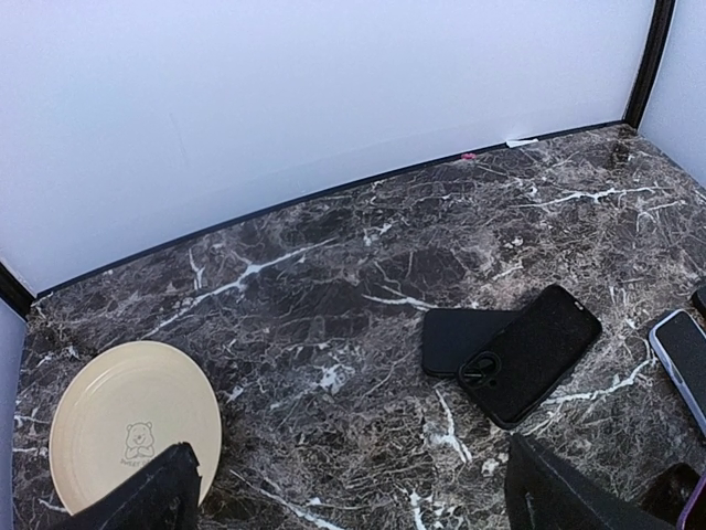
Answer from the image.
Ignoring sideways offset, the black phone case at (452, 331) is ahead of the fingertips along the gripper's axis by 0.226 m.
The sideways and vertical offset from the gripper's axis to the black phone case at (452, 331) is 0.098 m right and 0.108 m down.
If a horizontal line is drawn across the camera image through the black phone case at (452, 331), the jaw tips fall below it.
